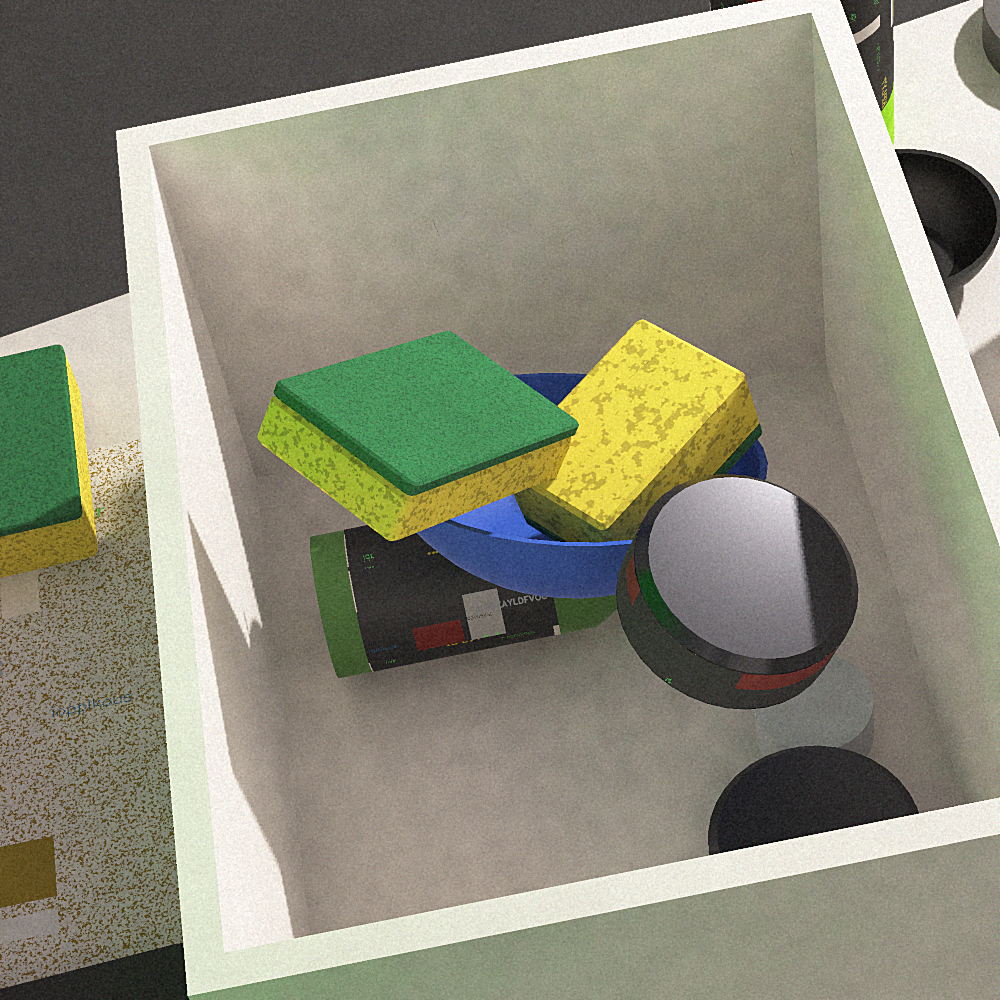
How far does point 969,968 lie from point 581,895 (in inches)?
5.90

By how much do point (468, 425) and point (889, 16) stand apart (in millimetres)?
397

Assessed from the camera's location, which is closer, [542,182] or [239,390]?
[542,182]

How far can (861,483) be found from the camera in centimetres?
115.8

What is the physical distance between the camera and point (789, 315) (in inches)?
46.24

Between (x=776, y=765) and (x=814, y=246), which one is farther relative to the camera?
(x=814, y=246)

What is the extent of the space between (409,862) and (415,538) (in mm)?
137

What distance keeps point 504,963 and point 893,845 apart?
128 mm

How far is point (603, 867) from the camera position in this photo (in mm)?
1052

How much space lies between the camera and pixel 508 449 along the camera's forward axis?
0.939 metres

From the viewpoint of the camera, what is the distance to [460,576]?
3.548 ft

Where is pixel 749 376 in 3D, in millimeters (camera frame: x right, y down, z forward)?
(118, -58, 1203)

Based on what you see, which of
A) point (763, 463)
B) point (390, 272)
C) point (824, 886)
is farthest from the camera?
point (390, 272)

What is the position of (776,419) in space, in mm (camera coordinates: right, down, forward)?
(129, -37, 1187)

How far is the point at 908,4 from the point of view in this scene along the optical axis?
2.343 metres

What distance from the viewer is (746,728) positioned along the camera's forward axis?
108.5 centimetres

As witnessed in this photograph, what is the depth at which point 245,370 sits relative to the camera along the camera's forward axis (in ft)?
3.765
